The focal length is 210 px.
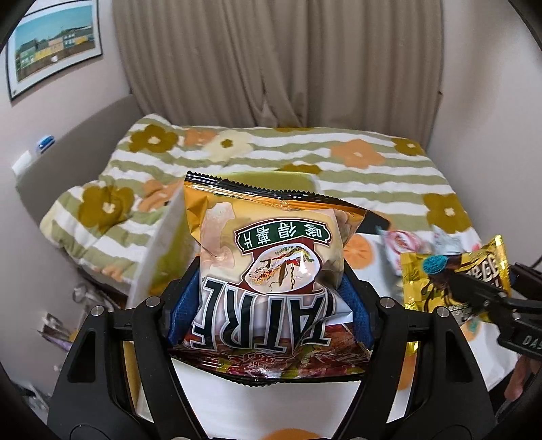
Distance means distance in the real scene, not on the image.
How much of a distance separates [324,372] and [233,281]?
60mm

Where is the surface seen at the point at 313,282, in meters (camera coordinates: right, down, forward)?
(0.018, 0.031, 0.083)

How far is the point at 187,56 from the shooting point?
1.06 m

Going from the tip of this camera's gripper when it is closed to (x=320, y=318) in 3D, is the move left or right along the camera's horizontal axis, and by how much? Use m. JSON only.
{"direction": "right", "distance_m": 0.022}

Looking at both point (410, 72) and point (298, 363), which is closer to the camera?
point (298, 363)

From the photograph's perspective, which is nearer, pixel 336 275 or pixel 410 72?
pixel 336 275

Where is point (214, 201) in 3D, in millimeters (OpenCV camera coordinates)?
(-28, -4, 101)

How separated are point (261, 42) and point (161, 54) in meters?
0.74

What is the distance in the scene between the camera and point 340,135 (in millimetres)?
1210

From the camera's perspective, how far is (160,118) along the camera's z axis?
126.0 centimetres

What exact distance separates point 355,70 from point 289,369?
56.59 inches

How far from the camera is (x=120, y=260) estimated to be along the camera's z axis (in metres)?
0.64

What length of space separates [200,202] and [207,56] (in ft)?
4.71

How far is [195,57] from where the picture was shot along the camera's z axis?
107.2 cm

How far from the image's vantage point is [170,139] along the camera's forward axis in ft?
3.85

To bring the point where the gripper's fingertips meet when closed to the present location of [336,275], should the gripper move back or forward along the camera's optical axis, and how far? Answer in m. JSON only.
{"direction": "back", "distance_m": 0.040}

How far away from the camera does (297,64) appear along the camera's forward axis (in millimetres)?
1064

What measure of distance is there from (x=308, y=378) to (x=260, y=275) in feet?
0.18

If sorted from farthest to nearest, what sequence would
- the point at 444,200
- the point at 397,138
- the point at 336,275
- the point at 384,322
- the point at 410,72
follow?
1. the point at 397,138
2. the point at 410,72
3. the point at 444,200
4. the point at 336,275
5. the point at 384,322

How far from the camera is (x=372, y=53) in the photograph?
36.45 inches

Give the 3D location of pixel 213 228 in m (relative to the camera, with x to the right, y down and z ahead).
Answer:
(-0.027, 0.010, 0.096)

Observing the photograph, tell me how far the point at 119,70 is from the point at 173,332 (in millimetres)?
1828

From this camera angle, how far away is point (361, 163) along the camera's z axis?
3.362 ft

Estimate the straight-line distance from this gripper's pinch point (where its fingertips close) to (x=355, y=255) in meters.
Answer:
0.35

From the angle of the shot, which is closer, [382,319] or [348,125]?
[382,319]

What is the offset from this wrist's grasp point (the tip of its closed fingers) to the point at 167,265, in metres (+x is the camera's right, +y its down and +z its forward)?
(-0.182, 0.065, 0.196)

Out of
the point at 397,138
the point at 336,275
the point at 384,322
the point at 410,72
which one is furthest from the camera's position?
the point at 397,138
